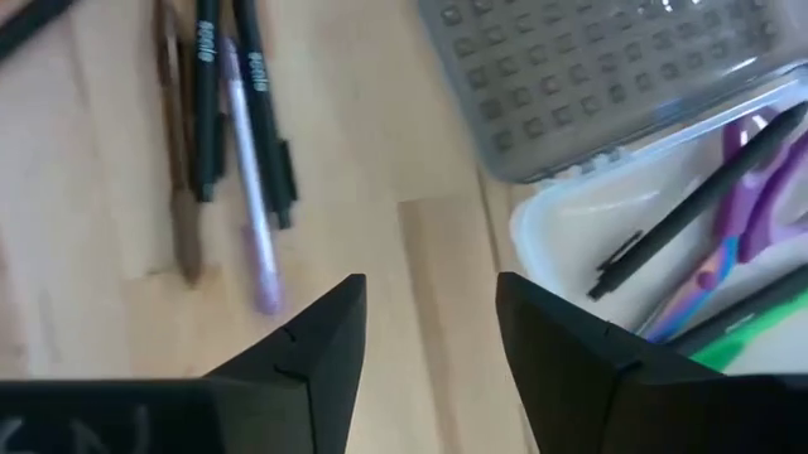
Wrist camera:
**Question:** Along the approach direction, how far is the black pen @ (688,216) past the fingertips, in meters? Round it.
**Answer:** About 0.10 meters.

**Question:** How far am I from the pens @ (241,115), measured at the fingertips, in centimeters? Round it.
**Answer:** 14 centimeters in a straight line.

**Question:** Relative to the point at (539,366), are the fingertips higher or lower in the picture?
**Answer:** In the picture, the fingertips appear higher than the point at (539,366).

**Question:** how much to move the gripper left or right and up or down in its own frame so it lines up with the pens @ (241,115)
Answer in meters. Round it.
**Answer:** Shift 0.09 meters left and 0.04 meters up.

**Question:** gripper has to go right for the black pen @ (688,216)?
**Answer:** yep

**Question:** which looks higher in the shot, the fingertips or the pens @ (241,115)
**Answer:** In the shot, the pens @ (241,115) appears higher than the fingertips.

